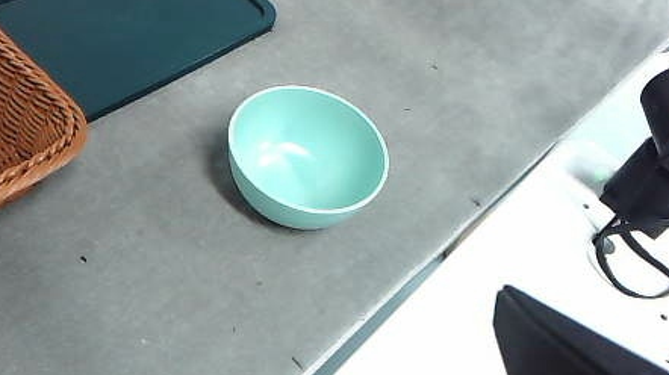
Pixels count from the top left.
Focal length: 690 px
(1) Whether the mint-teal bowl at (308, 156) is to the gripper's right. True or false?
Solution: True.
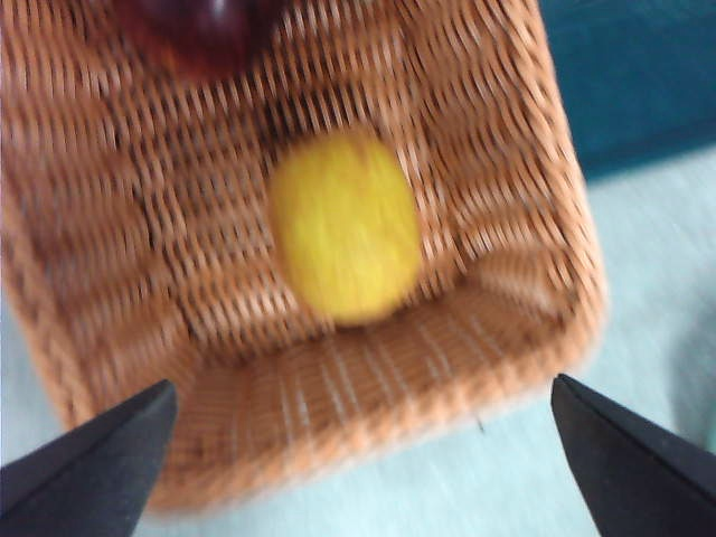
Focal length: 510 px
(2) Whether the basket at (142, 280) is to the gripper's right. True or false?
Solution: False.
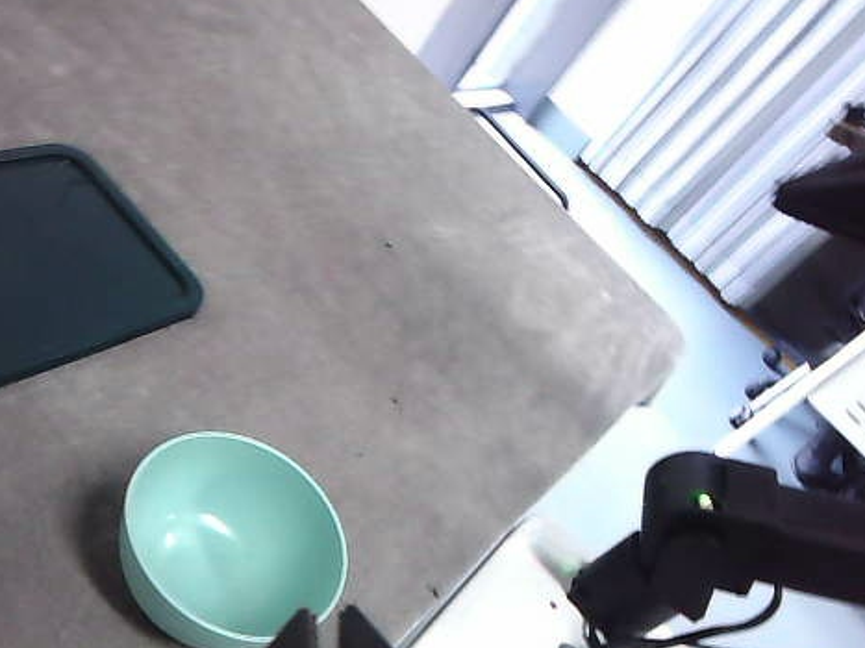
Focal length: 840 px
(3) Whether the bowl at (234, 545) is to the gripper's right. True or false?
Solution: False.
